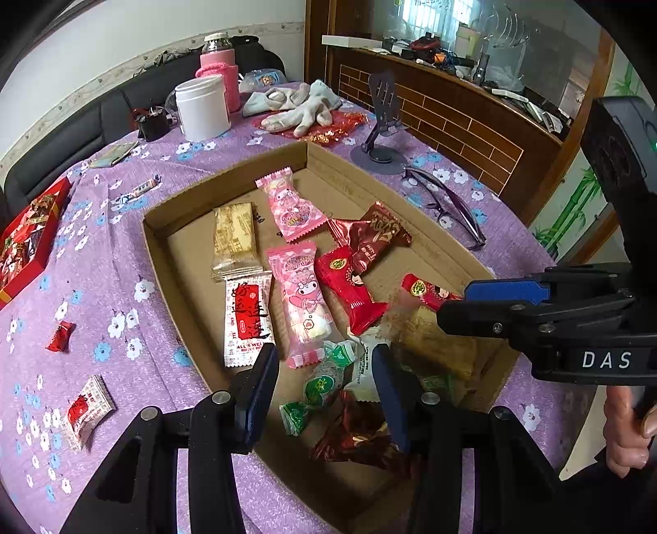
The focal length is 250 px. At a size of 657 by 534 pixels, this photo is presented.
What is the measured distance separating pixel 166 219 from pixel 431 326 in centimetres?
25.8

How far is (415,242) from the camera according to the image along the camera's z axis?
0.23 metres

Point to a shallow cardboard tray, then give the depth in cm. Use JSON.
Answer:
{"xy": [230, 180], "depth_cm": 23.7}

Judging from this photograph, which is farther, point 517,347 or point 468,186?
point 468,186

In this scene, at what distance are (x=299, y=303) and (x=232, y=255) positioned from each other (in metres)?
0.07

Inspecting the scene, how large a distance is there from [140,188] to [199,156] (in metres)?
0.10

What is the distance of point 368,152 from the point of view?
32.0 centimetres

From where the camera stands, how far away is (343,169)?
250mm

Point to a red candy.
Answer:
[60, 336]

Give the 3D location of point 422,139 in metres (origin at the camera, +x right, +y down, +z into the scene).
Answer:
(0.383, -0.562, 0.823)

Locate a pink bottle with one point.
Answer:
(221,69)

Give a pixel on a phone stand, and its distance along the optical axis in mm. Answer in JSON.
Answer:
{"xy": [381, 123], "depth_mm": 258}

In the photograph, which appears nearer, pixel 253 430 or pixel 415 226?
pixel 253 430

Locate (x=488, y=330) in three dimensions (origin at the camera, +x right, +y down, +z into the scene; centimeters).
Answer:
(8.0, 2.3, 10.3)

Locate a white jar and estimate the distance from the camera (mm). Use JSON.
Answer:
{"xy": [201, 107], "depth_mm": 286}

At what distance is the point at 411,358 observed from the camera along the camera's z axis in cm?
15.7

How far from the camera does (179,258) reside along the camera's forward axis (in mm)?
211

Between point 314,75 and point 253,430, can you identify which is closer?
point 253,430

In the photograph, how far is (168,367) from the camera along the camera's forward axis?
156 millimetres

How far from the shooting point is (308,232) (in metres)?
0.23

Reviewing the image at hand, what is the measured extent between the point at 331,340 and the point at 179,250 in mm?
169

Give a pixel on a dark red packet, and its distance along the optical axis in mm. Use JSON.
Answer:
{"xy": [357, 440], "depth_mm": 116}

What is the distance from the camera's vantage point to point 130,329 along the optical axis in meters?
0.17
